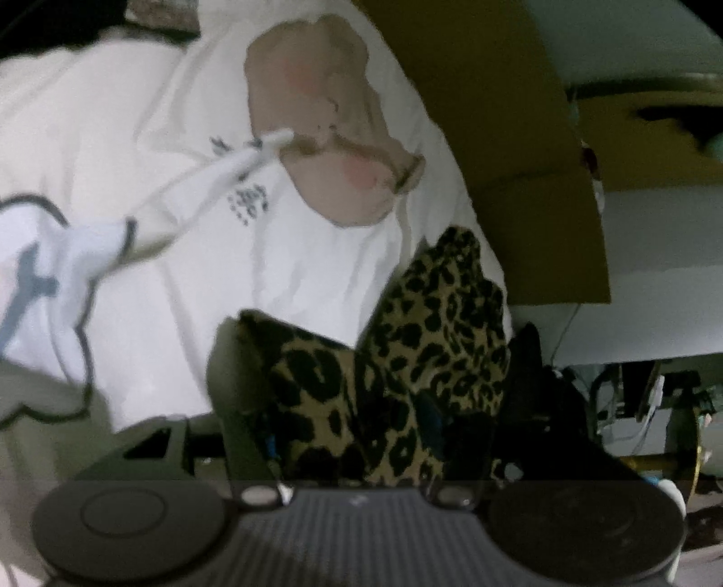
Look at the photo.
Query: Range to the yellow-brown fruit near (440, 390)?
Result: not in the image
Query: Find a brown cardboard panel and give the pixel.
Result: (511, 135)
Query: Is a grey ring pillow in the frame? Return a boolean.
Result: false
